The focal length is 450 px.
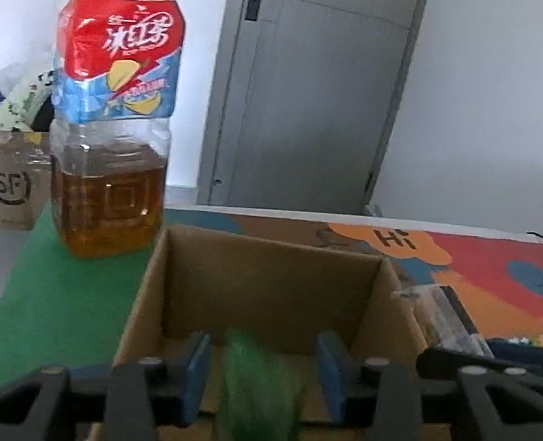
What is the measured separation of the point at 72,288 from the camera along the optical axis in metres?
0.36

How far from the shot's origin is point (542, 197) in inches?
45.89

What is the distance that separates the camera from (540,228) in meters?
1.17

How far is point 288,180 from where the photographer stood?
2137 millimetres

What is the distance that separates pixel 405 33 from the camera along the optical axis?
1876 mm

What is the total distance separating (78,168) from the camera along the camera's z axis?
35.4cm

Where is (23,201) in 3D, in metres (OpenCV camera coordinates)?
(-0.962, -0.081, 1.544)

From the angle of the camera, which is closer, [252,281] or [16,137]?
[252,281]

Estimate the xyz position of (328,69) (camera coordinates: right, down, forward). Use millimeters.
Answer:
(254, -675, 1901)

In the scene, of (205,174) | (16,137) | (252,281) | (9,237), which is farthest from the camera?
(205,174)

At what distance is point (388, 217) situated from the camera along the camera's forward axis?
2.07 meters

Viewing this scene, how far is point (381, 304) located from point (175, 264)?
0.467 feet

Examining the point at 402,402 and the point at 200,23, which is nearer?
the point at 402,402

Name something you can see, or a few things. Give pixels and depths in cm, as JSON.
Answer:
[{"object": "big iced tea bottle", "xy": [117, 100], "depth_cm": 34.1}, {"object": "cardboard box", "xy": [271, 267], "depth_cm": 30.1}, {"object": "green snack packet", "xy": [260, 399], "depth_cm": 13.4}]

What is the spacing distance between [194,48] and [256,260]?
5.398 feet

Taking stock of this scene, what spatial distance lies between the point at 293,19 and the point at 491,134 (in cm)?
93.7

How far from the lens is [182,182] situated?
2.02 meters

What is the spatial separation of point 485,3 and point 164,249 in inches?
65.41
